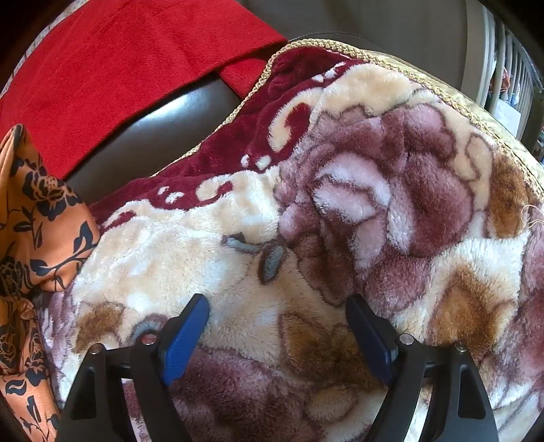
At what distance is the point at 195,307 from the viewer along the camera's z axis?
0.085 m

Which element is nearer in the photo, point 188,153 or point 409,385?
point 409,385

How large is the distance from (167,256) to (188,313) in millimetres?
49

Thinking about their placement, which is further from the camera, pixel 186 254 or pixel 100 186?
pixel 100 186

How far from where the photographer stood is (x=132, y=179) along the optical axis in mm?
214

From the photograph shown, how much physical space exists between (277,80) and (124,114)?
187 millimetres

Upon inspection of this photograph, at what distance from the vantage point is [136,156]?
0.672 ft

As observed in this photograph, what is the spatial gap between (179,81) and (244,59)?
0.082m

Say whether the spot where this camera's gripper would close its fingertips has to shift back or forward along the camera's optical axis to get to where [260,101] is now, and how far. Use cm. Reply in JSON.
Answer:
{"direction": "forward", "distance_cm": 3.3}

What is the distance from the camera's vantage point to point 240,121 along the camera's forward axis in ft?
0.567

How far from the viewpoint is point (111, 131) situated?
0.580ft

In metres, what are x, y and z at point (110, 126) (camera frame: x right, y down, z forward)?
(-0.204, -0.133, 0.173)

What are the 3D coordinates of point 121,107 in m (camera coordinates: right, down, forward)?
(-0.185, -0.152, 0.167)

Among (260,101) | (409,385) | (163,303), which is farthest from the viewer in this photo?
(260,101)

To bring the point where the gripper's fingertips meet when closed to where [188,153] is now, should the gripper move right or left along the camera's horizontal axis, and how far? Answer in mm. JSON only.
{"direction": "left", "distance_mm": 96}

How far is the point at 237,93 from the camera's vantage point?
198 millimetres

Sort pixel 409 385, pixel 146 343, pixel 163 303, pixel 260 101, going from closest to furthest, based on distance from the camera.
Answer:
pixel 409 385 → pixel 146 343 → pixel 163 303 → pixel 260 101

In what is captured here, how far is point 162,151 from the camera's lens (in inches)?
8.44

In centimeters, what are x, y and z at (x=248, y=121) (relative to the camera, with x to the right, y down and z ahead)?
(-2.3, -10.0, 16.9)

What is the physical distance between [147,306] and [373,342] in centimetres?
11.3

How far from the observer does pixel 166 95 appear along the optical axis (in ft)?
0.604

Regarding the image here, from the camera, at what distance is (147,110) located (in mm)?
184

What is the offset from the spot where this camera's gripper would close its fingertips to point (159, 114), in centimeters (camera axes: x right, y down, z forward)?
(-13.9, -17.9, 6.3)

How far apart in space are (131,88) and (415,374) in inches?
12.94

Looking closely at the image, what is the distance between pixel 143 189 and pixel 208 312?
15.2 centimetres

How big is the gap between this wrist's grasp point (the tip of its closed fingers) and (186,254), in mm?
60

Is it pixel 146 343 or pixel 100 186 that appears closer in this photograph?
pixel 146 343
